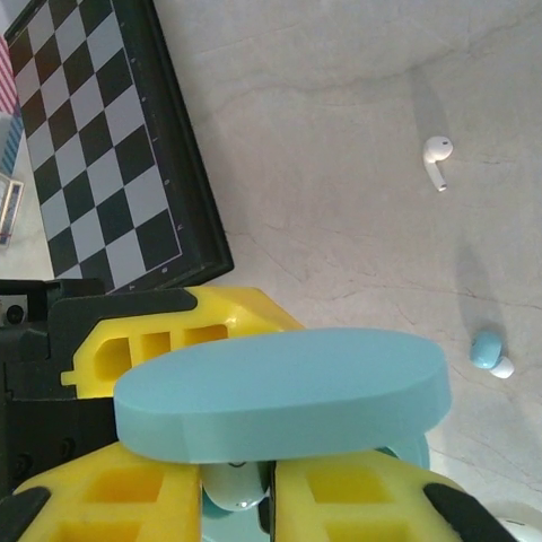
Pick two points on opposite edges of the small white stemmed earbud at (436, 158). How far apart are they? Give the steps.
True span: about 2.8 cm
Opposite edges: (432, 183), (440, 137)
Span in the image = sqrt((440 - 432)^2 + (183 - 137)^2) = 47 px
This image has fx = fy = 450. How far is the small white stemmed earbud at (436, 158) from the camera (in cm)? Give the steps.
Depth = focal length * true span / span in the image = 450 * 2.8 / 47 = 26.8 cm
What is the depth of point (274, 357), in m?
0.082
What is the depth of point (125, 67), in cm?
38.6
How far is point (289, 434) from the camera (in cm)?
6.2
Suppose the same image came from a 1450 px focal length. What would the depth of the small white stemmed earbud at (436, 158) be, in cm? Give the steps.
Depth = focal length * true span / span in the image = 1450 * 2.8 / 47 = 86.4 cm
